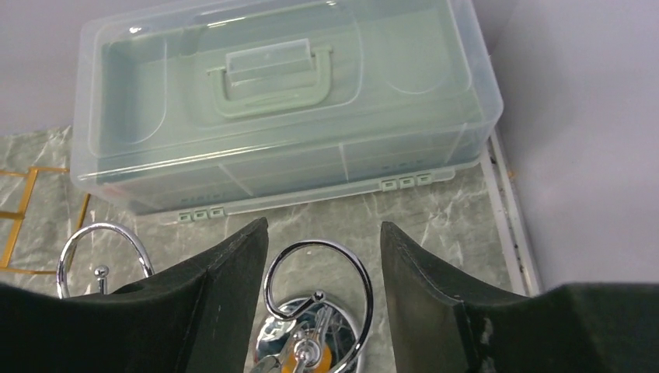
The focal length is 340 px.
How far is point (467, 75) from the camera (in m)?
0.30
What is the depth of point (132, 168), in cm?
31.2
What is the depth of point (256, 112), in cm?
30.8
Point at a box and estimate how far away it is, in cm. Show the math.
Location: (259, 104)
Opposite edges: (75, 110), (501, 110)
Apparent span = 501 - 75 = 426 px
Actual span ≈ 40.9 cm
Depth = focal length × actual span / apparent span = 340 × 40.9 / 426 = 32.6 cm
